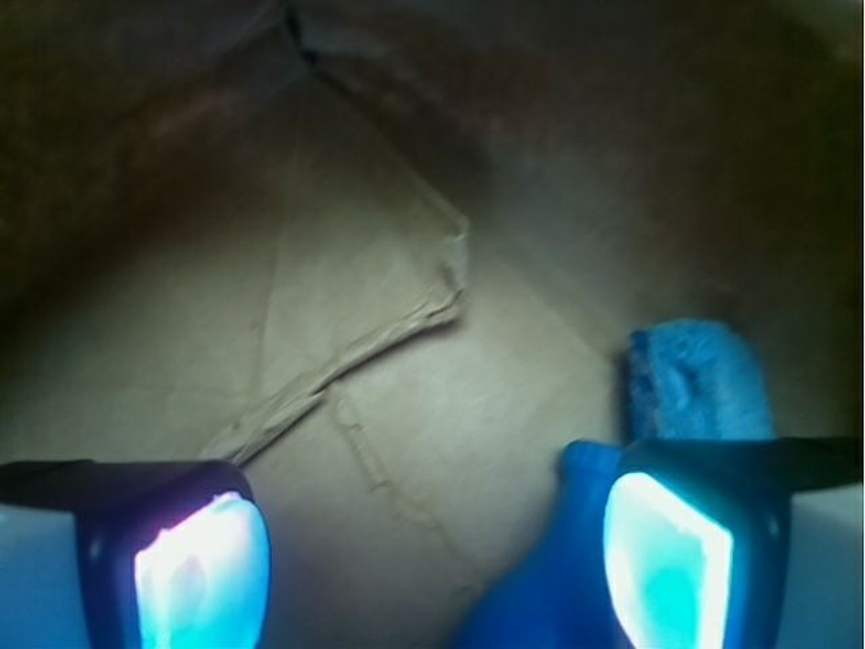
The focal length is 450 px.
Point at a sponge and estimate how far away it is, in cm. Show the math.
Position in the image: (694, 381)
Edge pixels: (629, 379), (762, 379)
Span in the image = 762 − 629 = 133 px
True span ≈ 2.8 cm
Depth = focal length × true span / span in the image = 450 × 2.8 / 133 = 9.5 cm
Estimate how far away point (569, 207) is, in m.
0.120
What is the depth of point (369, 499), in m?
0.108
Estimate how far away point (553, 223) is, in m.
0.121
